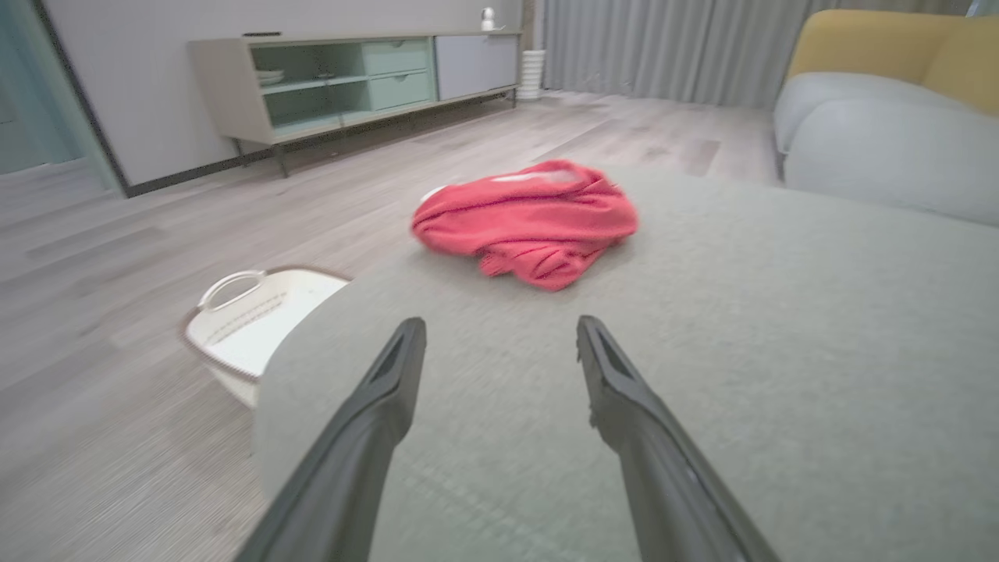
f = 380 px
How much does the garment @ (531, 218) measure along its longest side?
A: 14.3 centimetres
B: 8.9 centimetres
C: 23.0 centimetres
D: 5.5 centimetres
A
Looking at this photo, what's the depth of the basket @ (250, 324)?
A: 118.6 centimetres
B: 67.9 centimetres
B
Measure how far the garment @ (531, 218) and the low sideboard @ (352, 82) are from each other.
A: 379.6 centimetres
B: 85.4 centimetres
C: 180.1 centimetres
C
